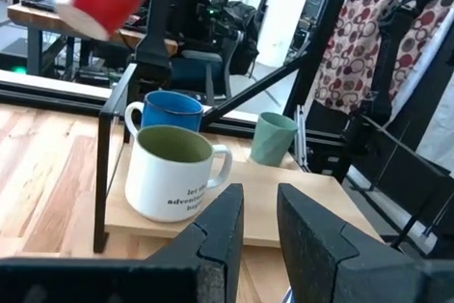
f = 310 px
The blue mug located at (180, 115) on the left side of the tool?

yes

Where does the lettered mug located at (170, 180) sit, left or right, with respect to the gripper?

left

Which way must you shift to be aligned with the red mug located at (96, 1): left or right?

left

Forward distance along the gripper's axis, fingertips to the lettered mug located at (170, 180)?

216 mm

Tell me how much farther the gripper must advance to line up with the red mug located at (96, 1).

248 mm

What's the z-distance of the blue mug located at (180, 115) from the camera?

428 mm

